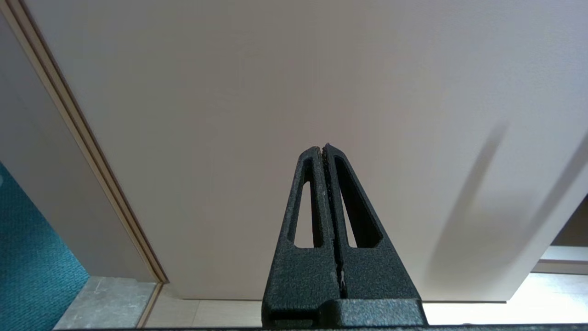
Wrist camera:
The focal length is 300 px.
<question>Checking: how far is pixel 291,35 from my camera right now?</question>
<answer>Pixel 291,35 sits about 44.2 cm away.</answer>
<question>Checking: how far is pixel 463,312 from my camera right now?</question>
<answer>Pixel 463,312 sits about 83.4 cm away.</answer>
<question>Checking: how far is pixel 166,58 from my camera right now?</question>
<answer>Pixel 166,58 sits about 47.1 cm away.</answer>
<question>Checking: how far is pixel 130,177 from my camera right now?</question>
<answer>Pixel 130,177 sits about 62.2 cm away.</answer>
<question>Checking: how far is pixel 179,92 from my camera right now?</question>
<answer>Pixel 179,92 sits about 50.4 cm away.</answer>
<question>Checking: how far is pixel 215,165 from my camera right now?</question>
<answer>Pixel 215,165 sits about 59.1 cm away.</answer>
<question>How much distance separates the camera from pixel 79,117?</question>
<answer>55.0 cm.</answer>
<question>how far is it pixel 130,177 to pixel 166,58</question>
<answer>28.0 cm</answer>
